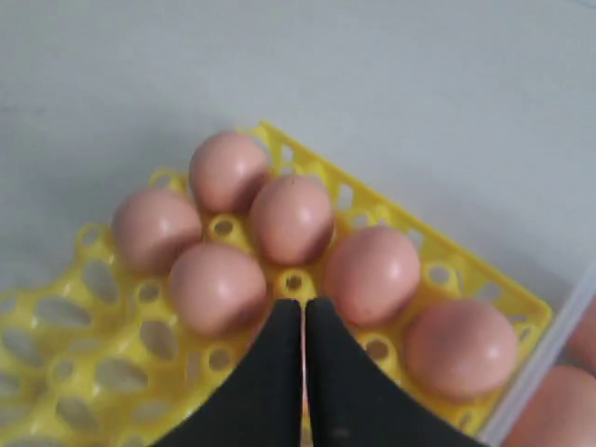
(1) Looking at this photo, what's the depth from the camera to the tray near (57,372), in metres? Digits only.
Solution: 0.196
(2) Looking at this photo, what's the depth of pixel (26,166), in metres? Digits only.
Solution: 0.309
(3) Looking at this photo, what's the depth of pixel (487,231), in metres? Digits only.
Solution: 0.267
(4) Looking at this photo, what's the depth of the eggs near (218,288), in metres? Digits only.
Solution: 0.183
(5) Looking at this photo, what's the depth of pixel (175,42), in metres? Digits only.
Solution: 0.366
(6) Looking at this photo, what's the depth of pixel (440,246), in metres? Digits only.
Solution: 0.230
